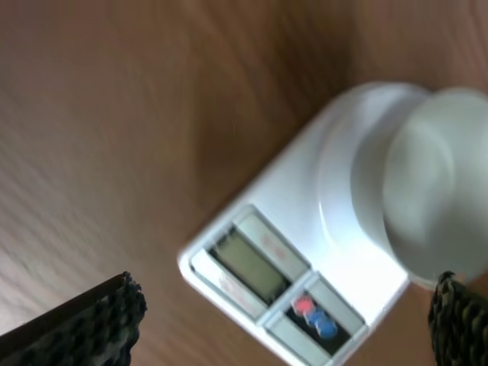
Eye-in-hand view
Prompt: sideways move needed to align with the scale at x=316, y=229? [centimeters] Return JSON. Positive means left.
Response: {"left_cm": -2}

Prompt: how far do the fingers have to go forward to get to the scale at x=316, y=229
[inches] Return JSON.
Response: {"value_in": 5}

